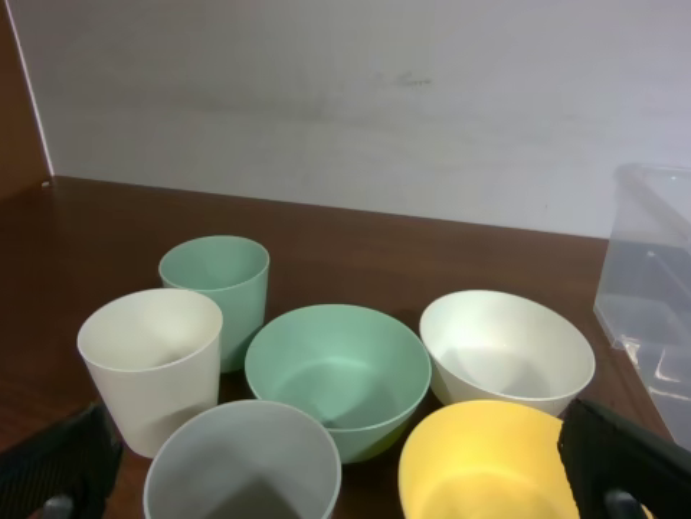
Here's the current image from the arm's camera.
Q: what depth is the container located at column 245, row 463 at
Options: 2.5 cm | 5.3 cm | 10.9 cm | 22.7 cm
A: 22.7 cm
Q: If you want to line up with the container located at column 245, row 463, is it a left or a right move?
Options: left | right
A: left
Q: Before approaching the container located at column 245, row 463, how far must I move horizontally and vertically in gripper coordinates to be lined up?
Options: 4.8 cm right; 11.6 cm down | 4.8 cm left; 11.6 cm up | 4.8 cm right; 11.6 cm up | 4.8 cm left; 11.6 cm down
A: 4.8 cm left; 11.6 cm down
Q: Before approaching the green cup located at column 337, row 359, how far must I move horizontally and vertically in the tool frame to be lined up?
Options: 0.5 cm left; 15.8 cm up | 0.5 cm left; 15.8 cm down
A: 0.5 cm left; 15.8 cm down
